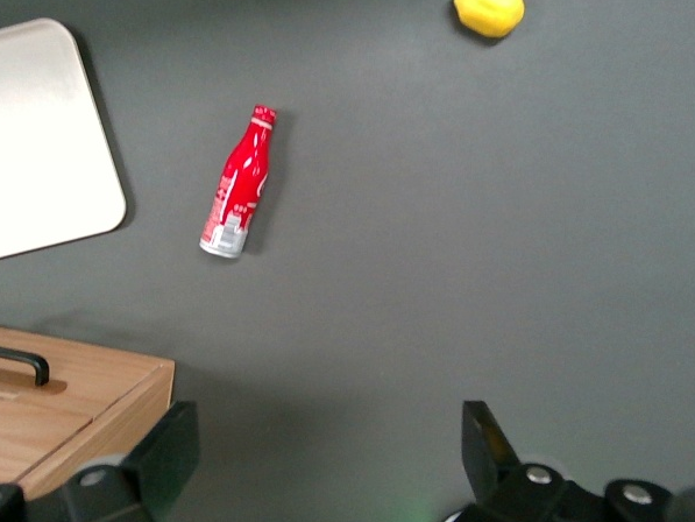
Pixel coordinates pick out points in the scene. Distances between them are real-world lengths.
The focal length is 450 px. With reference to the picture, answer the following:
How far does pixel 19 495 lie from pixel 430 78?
57.5 centimetres

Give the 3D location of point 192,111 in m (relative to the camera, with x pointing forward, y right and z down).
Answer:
(0.581, -0.201, -0.195)

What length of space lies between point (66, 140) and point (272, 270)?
320 mm

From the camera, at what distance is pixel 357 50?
563 millimetres

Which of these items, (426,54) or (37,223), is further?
(37,223)

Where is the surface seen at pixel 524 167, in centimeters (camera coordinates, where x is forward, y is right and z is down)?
(57.8, 23.0, -12.2)

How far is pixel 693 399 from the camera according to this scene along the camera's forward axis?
0.62 meters

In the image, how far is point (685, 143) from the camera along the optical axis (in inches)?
22.32

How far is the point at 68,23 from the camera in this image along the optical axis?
0.57 metres

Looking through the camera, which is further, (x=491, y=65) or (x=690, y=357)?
(x=690, y=357)

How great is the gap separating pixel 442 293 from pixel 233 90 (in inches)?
15.06

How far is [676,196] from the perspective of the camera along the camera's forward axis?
1.893 ft

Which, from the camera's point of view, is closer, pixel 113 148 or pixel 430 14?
pixel 430 14

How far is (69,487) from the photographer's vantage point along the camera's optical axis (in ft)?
0.31

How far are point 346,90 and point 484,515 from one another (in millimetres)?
561

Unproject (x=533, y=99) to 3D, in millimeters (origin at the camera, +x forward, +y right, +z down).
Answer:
(565, 238, -206)

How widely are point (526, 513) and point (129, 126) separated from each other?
2.094 ft

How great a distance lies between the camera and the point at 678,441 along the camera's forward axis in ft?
2.05

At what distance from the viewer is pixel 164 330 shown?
62.5cm

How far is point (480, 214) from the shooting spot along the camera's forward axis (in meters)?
0.59

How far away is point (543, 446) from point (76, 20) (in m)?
0.85
